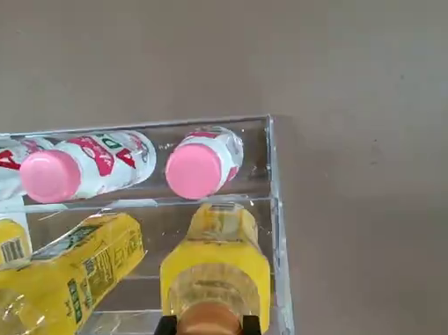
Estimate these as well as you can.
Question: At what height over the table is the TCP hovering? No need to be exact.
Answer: 30 centimetres

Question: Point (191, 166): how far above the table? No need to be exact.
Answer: 19 centimetres

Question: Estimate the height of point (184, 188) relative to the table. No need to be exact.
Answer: 19 centimetres

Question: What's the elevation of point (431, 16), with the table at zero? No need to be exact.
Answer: 0 centimetres

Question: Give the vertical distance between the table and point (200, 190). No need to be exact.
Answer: 19 centimetres

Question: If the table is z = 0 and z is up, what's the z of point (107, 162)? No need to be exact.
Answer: 14 centimetres

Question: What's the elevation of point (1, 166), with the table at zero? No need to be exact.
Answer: 12 centimetres

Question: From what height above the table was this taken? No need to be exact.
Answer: 44 centimetres

